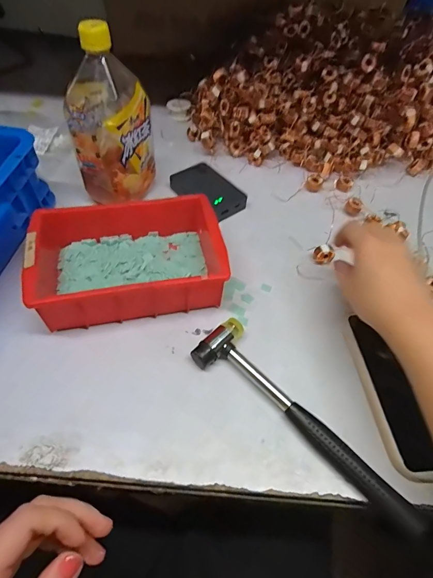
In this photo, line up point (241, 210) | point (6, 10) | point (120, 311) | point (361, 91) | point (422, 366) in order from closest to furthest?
point (422, 366) < point (120, 311) < point (241, 210) < point (361, 91) < point (6, 10)

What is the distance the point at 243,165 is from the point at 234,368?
0.360 metres

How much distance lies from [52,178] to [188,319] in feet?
1.060

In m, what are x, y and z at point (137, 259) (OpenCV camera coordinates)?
(-0.095, -0.035, 0.412)

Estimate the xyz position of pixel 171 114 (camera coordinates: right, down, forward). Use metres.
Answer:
(-0.086, -0.335, 0.660)

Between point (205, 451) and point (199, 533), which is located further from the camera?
point (199, 533)

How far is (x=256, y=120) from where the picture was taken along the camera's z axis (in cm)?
54.2

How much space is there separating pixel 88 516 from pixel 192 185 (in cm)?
42.6

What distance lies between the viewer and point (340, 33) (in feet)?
1.796

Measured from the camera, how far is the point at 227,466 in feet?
0.991

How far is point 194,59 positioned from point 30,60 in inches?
14.22

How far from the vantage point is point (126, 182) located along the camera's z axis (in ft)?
1.461

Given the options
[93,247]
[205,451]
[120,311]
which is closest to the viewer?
[205,451]

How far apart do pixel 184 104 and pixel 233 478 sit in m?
0.591

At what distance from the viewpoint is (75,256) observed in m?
0.411

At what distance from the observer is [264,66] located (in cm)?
53.9

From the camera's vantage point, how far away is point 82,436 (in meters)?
0.314

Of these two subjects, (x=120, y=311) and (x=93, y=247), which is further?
(x=93, y=247)

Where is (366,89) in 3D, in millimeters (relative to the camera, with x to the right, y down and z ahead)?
(239, -317, 545)

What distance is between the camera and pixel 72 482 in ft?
0.976

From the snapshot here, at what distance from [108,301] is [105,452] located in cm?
13.6

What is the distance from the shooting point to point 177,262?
0.427 metres

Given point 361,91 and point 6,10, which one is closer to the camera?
point 361,91
